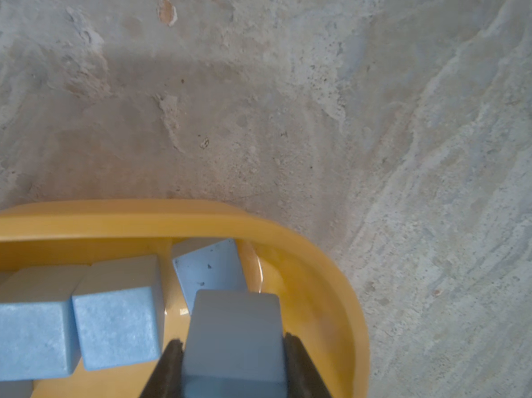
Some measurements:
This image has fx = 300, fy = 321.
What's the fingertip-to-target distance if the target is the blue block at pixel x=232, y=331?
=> 0.5 inches
